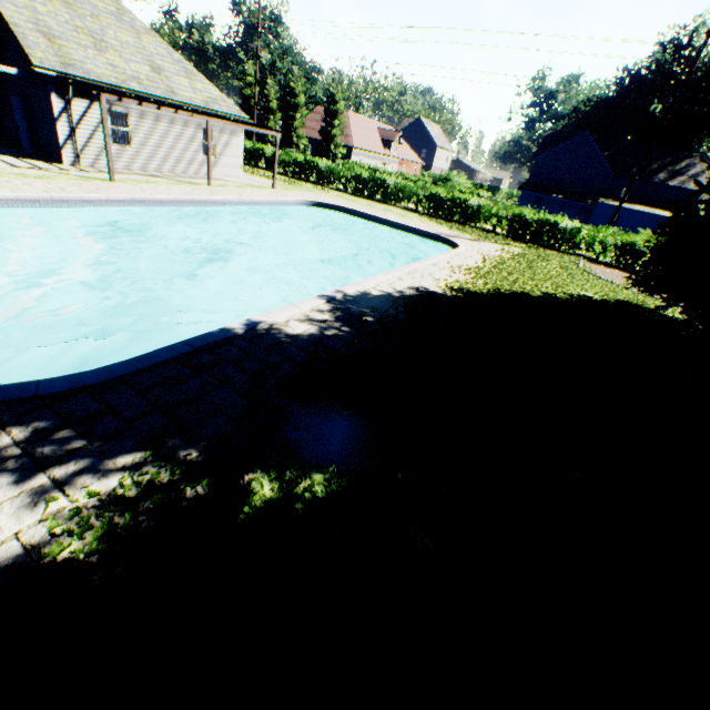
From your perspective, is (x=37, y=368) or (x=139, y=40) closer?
(x=37, y=368)

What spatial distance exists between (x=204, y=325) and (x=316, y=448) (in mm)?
7991

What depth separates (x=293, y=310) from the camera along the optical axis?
7113 mm

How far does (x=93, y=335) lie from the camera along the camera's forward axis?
8820 millimetres

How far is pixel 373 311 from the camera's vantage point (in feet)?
25.9

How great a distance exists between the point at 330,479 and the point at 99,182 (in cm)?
1656

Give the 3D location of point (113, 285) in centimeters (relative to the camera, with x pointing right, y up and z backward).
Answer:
(-791, 227, -1163)

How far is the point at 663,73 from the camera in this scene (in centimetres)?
5434

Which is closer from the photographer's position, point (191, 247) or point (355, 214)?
point (191, 247)

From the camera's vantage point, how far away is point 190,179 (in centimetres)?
1930

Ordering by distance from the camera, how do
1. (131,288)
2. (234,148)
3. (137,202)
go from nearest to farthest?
(131,288) → (137,202) → (234,148)

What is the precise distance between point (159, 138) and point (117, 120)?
1.91m

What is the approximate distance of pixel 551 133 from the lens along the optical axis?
53.0 metres

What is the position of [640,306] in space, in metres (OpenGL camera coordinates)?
(10.61, 1.79, -13.19)

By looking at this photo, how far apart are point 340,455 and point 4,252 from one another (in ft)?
39.3

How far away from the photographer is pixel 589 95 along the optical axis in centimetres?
7456

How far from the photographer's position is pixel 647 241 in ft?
40.4

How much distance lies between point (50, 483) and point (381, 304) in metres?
6.68

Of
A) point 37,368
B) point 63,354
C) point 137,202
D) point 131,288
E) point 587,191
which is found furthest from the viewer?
point 587,191

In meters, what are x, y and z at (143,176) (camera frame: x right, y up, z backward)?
(-10.19, 8.59, -17.12)

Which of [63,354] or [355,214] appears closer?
[63,354]

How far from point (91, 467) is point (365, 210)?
21.5 metres

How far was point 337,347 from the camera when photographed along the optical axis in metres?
6.21
